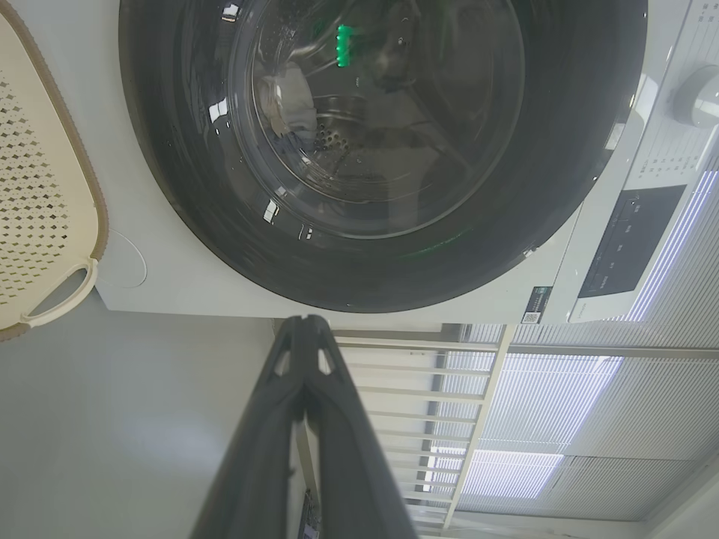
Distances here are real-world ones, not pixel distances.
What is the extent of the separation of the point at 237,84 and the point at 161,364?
617 millimetres

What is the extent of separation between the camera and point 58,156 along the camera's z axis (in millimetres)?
351

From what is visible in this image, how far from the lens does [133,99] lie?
31.3cm

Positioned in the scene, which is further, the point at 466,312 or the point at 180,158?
the point at 466,312

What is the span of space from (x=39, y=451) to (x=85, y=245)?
29.1 cm

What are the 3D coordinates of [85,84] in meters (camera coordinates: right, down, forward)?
(-0.285, -0.194, 0.337)

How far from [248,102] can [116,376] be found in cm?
51.8

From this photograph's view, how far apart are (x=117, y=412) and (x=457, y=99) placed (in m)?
0.70

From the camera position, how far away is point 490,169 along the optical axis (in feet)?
1.26

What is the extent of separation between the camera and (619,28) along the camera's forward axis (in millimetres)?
282

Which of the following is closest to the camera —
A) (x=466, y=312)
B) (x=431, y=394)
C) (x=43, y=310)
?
(x=43, y=310)

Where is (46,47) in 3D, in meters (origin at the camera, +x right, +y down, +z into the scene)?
(-0.313, -0.225, 0.314)

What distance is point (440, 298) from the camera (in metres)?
0.44

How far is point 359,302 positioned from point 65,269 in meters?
0.34

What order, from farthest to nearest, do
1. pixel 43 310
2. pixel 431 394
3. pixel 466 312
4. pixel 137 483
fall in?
pixel 431 394 > pixel 137 483 > pixel 466 312 > pixel 43 310

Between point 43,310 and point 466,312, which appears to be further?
point 466,312

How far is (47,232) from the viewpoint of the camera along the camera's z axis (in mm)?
384

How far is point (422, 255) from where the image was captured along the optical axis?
1.415 ft

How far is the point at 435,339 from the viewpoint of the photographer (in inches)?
57.94

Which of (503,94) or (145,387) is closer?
(503,94)

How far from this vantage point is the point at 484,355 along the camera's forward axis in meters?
1.48

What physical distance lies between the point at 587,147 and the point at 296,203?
0.981 ft

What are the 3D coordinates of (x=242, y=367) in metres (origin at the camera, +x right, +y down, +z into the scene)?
(-0.386, 0.326, 1.179)
